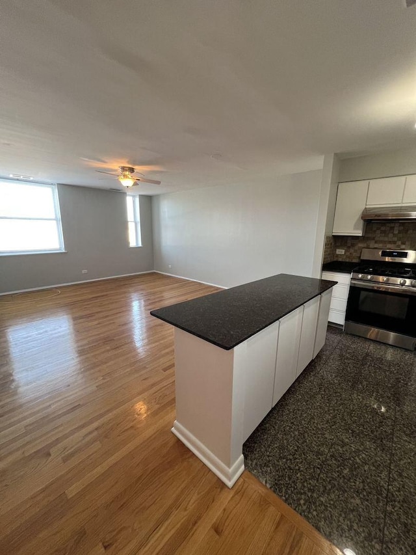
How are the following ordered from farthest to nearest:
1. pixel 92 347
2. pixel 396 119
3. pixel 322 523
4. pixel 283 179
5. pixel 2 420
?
pixel 283 179 > pixel 92 347 > pixel 396 119 > pixel 2 420 > pixel 322 523

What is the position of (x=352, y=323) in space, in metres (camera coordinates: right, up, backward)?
(2.06, -0.66, -3.12)

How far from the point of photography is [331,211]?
11.1 ft

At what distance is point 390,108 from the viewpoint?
6.25ft

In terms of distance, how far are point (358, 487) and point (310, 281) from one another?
1.71 meters

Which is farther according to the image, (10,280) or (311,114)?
(10,280)

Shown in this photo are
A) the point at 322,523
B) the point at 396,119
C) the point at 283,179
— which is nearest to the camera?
the point at 322,523

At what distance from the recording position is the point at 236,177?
455cm

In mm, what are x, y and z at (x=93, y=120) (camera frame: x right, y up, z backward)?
(-1097, 1513, -2113)

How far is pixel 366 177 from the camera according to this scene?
318cm

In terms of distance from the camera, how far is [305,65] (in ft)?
4.54

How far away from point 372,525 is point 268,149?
344 cm

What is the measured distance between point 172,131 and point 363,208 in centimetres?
284

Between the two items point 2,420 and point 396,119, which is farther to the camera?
point 396,119

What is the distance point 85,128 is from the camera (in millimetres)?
2305

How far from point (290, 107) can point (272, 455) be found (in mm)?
2678

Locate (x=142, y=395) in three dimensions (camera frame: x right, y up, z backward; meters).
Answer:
(-0.60, -1.08, -2.01)

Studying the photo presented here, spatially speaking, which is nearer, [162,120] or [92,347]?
[162,120]

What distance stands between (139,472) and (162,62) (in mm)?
2561

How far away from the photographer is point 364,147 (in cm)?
281

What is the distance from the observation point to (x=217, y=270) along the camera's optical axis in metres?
5.83

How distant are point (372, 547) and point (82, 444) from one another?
5.74 ft

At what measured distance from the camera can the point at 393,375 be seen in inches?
91.6
